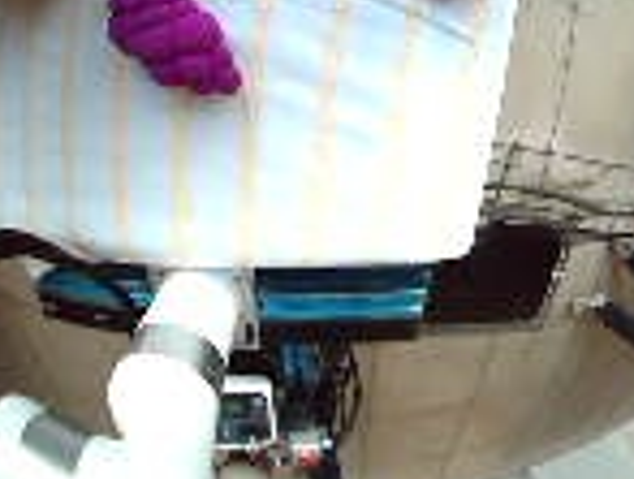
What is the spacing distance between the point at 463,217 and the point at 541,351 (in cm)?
169.5

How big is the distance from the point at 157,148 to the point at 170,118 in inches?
1.16

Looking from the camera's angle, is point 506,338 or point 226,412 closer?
point 226,412

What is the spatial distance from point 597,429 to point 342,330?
11.205 ft

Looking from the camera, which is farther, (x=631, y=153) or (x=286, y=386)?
(x=631, y=153)

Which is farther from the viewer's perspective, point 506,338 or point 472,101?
point 506,338

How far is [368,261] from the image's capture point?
13.15 inches

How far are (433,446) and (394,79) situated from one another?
2.186m

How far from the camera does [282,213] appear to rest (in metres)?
0.311

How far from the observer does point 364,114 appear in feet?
0.889

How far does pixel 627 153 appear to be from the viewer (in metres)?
0.977

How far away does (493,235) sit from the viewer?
2.097 ft

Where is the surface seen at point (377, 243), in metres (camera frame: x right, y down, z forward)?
(0.059, 0.005, 0.325)

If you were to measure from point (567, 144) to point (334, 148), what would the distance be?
1.212 m

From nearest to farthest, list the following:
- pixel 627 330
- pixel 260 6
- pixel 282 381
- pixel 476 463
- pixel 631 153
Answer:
1. pixel 260 6
2. pixel 282 381
3. pixel 631 153
4. pixel 627 330
5. pixel 476 463

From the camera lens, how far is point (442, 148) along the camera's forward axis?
28.3 centimetres

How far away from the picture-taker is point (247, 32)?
0.798ft

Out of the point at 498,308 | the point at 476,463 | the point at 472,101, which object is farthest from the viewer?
the point at 476,463

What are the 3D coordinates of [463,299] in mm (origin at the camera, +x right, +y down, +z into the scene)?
(332, 152, 714)

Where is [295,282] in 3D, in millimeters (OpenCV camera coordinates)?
(-28, 54, 430)

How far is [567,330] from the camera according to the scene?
1429 mm

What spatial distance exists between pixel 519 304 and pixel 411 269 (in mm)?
504

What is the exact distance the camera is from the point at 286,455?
0.584 metres
